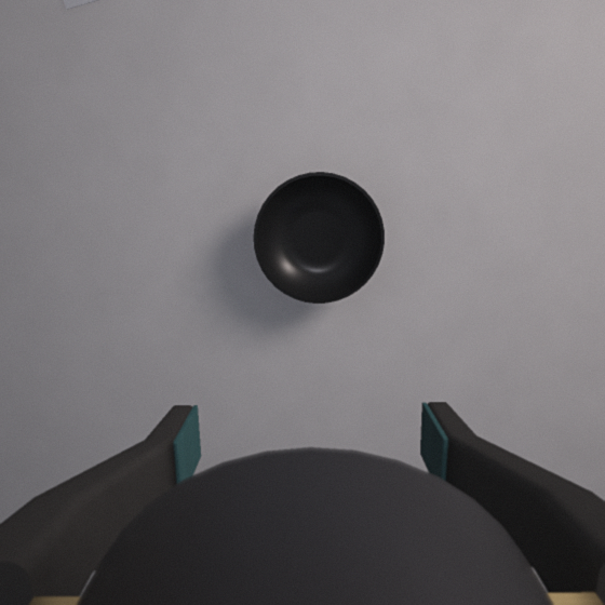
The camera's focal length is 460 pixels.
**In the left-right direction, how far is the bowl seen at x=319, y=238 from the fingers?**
right by 1.1 cm

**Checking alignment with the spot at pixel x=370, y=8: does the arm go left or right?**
right

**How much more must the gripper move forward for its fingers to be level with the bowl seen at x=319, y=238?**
about 31.3 cm

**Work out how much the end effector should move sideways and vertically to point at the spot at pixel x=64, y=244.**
left by 23.9 cm; up by 3.0 cm

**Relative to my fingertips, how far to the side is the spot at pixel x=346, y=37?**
right by 3.3 cm

